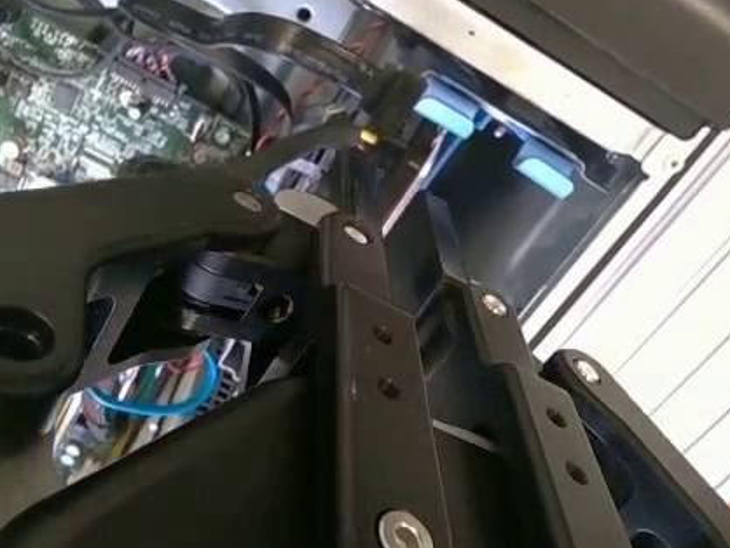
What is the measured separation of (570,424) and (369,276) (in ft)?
0.127

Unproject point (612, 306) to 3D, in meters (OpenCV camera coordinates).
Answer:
(0.136, 0.018, 0.384)

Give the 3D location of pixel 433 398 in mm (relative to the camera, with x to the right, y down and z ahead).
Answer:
(12, 21, 119)

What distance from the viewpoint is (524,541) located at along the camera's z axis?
3.20 inches

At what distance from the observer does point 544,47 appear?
0.159 meters

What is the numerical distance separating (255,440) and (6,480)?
0.025 meters

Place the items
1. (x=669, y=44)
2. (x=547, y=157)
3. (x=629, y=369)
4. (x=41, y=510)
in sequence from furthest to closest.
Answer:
(x=629, y=369)
(x=547, y=157)
(x=669, y=44)
(x=41, y=510)

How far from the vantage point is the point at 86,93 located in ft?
1.043

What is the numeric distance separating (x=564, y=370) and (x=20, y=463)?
0.083 metres

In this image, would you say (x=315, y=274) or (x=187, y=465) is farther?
(x=315, y=274)

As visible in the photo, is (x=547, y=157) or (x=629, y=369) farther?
(x=629, y=369)

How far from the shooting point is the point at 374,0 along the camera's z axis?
0.154 metres

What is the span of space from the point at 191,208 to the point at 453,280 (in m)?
0.052

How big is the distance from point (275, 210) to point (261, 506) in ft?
0.186

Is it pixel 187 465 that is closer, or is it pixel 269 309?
pixel 187 465

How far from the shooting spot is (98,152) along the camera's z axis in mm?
332

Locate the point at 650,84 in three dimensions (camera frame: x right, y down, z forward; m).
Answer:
(0.068, -0.045, 0.162)

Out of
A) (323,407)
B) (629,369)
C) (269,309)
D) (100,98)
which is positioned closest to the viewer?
(323,407)

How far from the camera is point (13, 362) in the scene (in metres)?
0.066

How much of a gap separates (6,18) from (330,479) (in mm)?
304

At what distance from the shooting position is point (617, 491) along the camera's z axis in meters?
0.107

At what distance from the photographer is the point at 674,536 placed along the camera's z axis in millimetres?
97

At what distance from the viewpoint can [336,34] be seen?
0.226 m
